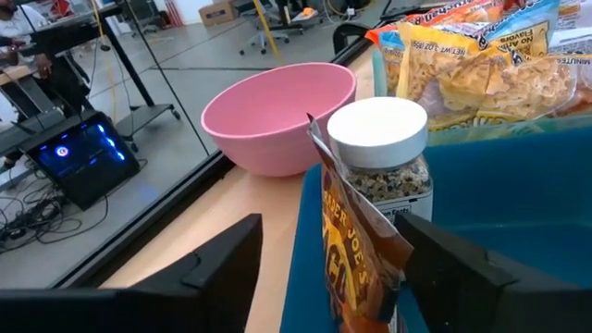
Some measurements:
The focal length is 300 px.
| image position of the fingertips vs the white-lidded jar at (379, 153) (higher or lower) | lower |
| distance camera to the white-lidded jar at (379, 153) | 0.12m |
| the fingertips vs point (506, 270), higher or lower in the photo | higher |
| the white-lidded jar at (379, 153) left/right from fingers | 0.02m right |
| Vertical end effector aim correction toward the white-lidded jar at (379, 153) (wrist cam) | up |
